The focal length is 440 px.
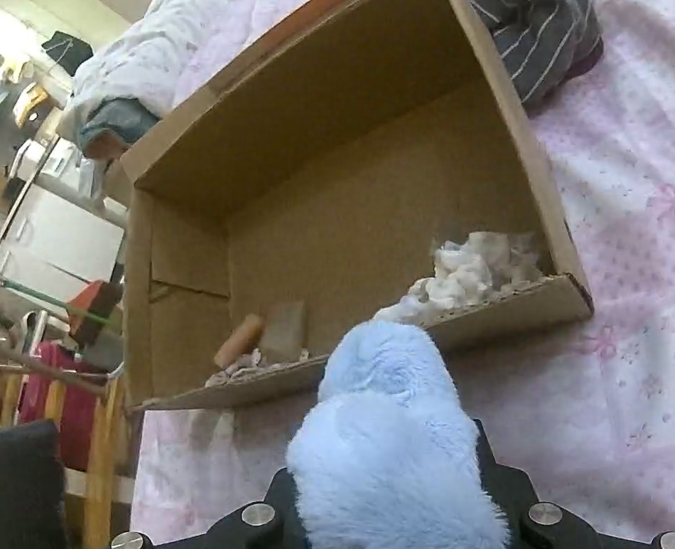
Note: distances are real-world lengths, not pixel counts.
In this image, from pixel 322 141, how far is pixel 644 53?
0.812 ft

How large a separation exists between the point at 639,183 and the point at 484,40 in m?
0.113

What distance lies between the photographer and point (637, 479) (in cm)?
12.5

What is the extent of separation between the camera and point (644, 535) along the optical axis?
11.5 cm

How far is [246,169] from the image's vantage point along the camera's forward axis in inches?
13.58

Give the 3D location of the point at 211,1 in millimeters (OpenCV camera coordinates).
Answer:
(-294, -595, 794)

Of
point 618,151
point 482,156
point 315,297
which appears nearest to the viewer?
point 618,151

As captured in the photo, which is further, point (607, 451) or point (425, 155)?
point (425, 155)

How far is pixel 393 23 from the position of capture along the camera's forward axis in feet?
0.730

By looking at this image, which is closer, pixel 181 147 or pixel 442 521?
pixel 442 521

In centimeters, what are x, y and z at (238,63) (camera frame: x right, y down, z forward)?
(-11.4, -23.0, 43.1)

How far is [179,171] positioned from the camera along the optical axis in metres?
0.329

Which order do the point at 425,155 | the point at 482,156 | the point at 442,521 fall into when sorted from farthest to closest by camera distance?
1. the point at 425,155
2. the point at 482,156
3. the point at 442,521

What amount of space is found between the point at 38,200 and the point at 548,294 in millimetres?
2989

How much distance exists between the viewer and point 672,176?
0.598 feet

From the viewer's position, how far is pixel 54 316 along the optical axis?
7.093 ft

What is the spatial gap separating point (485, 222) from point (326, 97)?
13.5 centimetres

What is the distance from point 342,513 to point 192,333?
0.964 ft

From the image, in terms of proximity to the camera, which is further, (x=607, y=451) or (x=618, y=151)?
(x=618, y=151)

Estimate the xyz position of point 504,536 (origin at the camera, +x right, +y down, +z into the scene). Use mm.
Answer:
(30, 48, 65)

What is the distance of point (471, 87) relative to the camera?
0.890 ft

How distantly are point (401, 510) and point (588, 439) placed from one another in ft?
0.408

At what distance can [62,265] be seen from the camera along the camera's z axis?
2.329m
